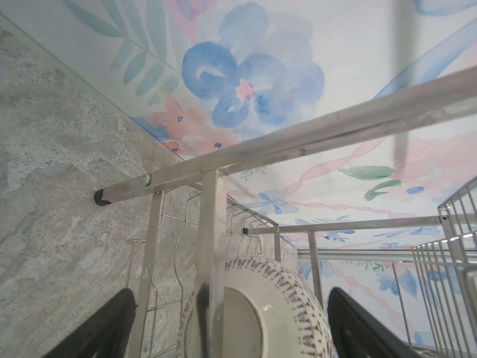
* **the white lattice bowl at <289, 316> in-plane fingertip correction:** 3.5 cm right, then 3.3 cm down.
* **the rack at <436, 102> in-plane fingertip correction:** 8.3 cm right, then 7.9 cm up.
* **axial distance tip to the rack at <436, 102>:** 2.3 cm.
* **remaining stroke from the fingertips to the white lattice bowl:** 1.3 cm.
